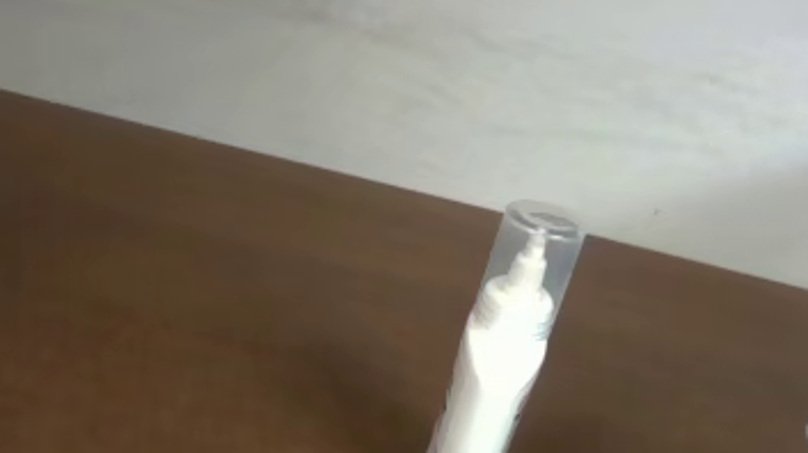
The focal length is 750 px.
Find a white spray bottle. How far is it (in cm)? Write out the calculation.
Position in the image: (536, 248)
Endpoints: (456, 362), (530, 387)
Span in the image = √((530 − 456)² + (387 − 362)²) = 78 px
True span ≈ 2.8 cm
Depth = focal length × true span / span in the image = 750 × 2.8 / 78 = 26.9 cm
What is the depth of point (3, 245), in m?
0.434
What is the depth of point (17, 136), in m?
0.563
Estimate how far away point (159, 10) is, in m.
0.591
